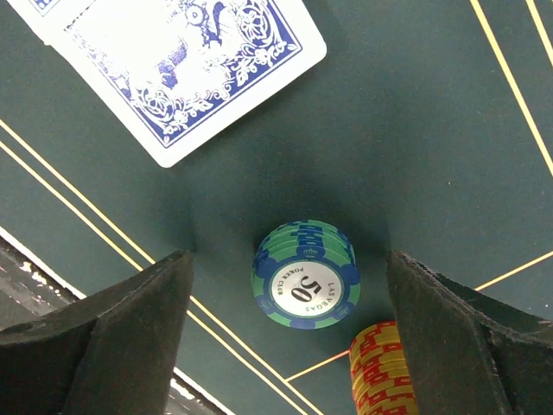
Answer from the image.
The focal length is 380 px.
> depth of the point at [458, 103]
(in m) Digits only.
0.123
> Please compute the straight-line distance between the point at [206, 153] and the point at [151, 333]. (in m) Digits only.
0.065
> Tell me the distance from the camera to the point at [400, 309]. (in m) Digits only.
0.132
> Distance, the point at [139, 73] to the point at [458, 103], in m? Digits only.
0.102
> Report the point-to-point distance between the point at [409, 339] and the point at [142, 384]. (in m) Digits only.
0.082
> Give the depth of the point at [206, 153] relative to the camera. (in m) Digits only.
0.139
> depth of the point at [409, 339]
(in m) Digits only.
0.121
